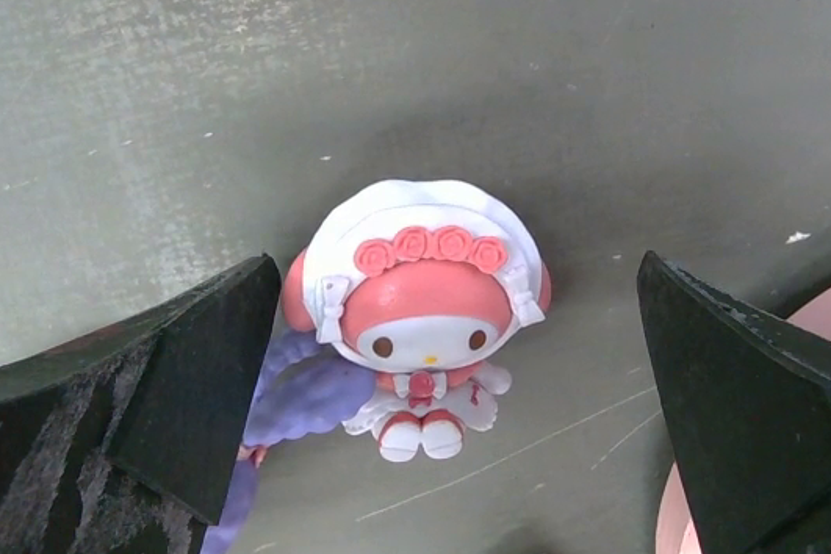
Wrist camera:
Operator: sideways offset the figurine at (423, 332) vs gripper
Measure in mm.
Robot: Left: 6mm.
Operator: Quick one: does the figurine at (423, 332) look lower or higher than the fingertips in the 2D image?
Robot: Lower.
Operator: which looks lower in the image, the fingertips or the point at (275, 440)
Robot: The point at (275, 440).
